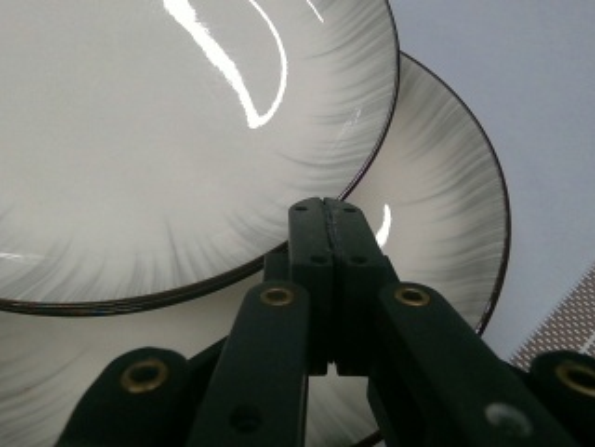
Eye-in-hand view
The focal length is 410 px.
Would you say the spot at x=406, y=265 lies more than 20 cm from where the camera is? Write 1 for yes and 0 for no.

0

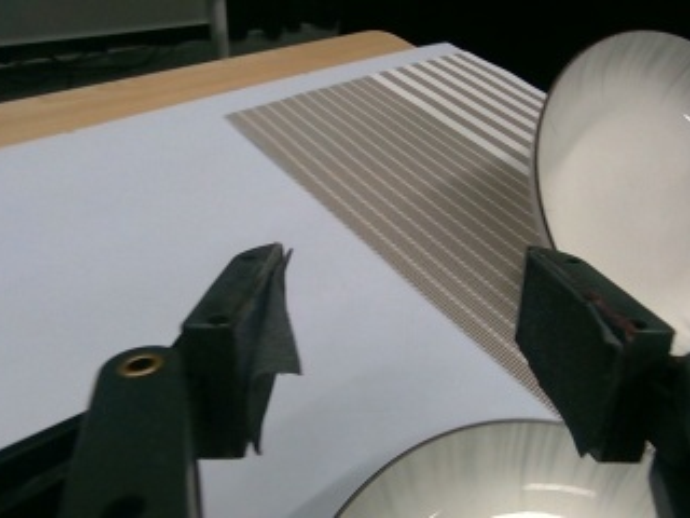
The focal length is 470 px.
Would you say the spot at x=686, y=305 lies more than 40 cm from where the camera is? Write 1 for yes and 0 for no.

0

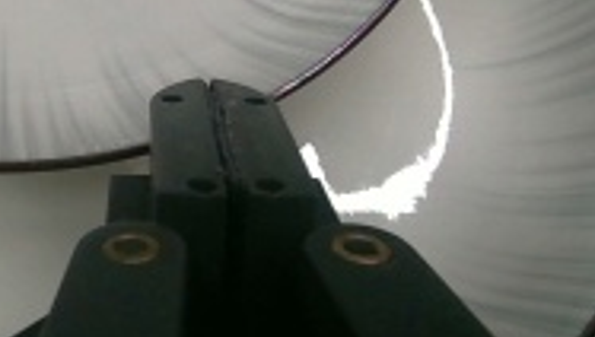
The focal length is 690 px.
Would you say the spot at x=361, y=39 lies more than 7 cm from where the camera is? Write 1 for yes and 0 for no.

1

